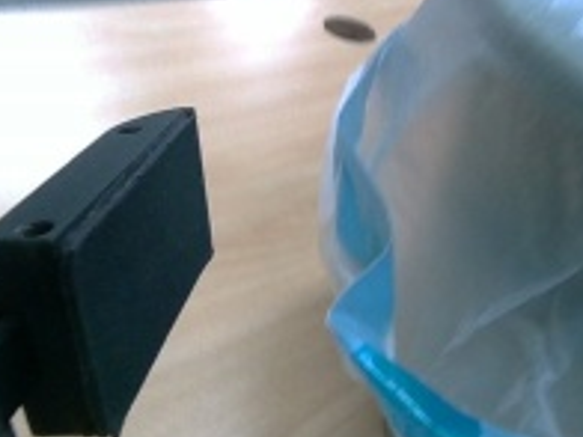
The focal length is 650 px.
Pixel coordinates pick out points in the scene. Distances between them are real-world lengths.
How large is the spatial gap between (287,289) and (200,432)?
8.5cm

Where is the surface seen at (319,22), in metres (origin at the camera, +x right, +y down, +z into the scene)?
(0.026, -0.175, 0.569)

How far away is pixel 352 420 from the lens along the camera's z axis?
0.281 m

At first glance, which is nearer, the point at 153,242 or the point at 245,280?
the point at 153,242

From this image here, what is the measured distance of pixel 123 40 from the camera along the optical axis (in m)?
0.484

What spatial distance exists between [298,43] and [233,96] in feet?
0.357

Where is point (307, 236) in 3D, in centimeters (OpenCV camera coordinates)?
(1.1, 1.0, 36.1)

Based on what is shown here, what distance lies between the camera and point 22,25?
474mm

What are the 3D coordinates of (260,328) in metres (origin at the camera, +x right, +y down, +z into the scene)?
(-0.012, 0.050, 0.310)

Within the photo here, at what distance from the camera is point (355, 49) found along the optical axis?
0.546 m

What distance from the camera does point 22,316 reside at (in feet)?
0.264

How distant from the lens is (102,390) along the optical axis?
0.085 metres

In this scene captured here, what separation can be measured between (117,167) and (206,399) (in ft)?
0.673

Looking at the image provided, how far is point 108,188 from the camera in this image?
87 millimetres

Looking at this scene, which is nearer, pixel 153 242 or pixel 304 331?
pixel 153 242

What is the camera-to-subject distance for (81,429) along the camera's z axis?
8.6cm

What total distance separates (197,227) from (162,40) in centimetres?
41.1

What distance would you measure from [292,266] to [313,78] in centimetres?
19.8

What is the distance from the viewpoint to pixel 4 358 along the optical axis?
7.8 cm
